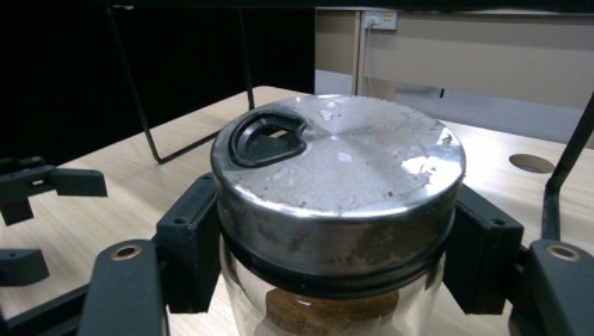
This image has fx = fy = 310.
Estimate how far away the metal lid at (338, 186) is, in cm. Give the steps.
Actual span ≈ 4.8 cm
Edges: (217, 186), (458, 186)
Span in the image = 458 - 217 = 241 px
Distance from the camera = focal length · actual span / span in the image = 310 · 4.8 / 241 = 6.2 cm
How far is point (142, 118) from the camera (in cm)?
40.9
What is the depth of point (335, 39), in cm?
177.5
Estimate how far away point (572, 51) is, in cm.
118.8
